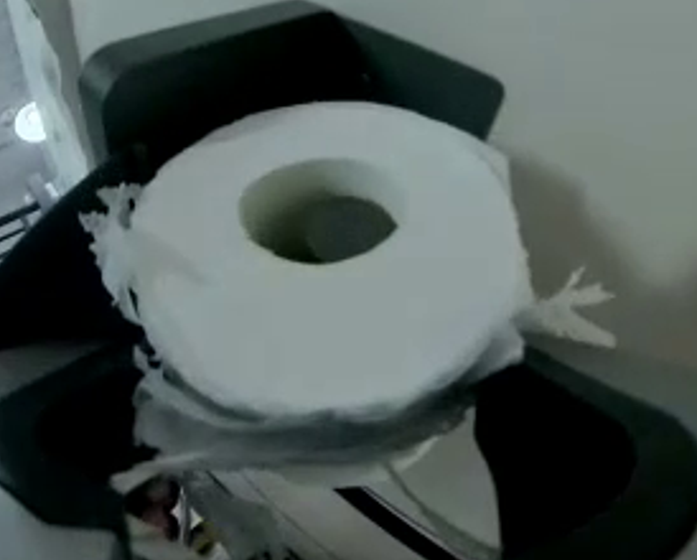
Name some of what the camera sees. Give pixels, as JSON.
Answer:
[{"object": "toilet paper roll", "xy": [367, 311]}]

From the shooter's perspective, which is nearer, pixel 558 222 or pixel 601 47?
pixel 601 47

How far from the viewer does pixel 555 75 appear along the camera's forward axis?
10.4cm

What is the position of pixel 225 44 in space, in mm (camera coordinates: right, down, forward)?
(-40, -73, 102)

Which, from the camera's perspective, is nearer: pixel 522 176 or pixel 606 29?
pixel 606 29

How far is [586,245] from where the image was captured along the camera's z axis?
0.142 m

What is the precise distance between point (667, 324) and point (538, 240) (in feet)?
0.223

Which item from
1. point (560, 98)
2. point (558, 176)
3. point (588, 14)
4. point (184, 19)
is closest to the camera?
point (588, 14)

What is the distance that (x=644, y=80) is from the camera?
9.0 centimetres

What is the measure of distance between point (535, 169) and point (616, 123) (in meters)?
0.034

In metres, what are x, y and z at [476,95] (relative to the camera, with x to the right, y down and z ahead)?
(0.048, -0.063, 0.123)

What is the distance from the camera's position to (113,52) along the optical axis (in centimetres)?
8.9

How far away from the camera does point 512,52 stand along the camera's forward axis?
0.106 m

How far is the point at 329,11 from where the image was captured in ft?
0.413

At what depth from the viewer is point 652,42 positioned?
0.081m

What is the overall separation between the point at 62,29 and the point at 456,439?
0.563m

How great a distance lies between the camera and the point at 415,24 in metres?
0.117

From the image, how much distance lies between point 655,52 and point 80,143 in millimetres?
599
